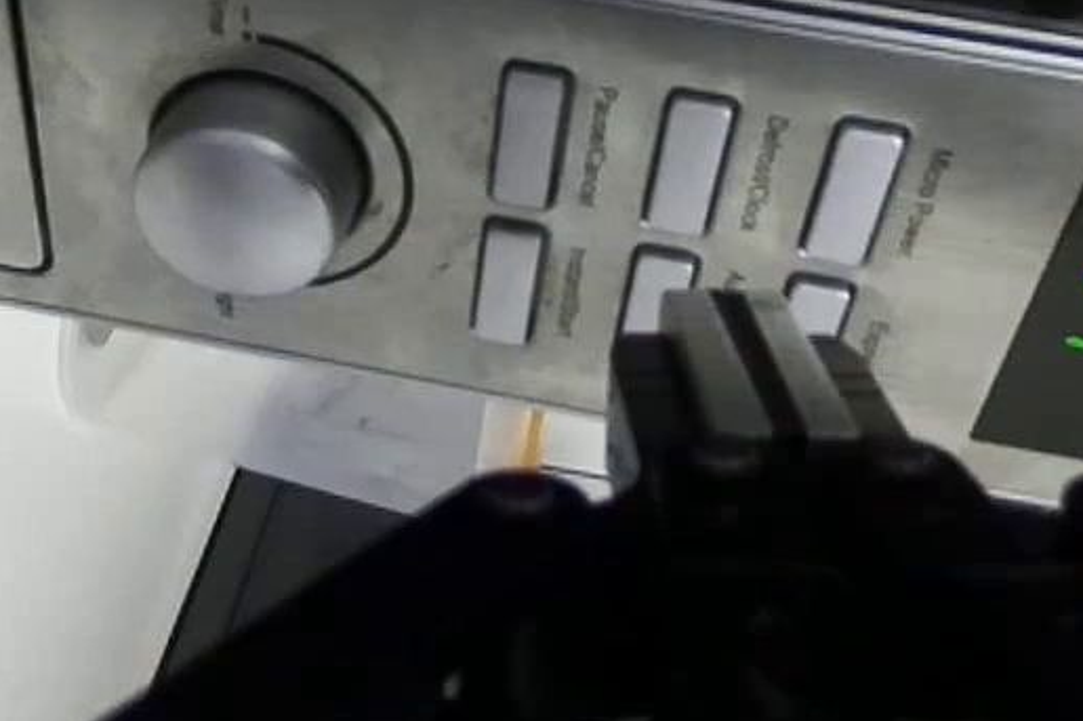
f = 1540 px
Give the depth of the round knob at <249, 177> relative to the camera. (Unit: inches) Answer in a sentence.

In camera coordinates, the round knob at <249, 177> has a depth of 8.2 in.

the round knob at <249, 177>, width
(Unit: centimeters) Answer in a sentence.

For the round knob at <249, 177>, the width is 2.9 cm.

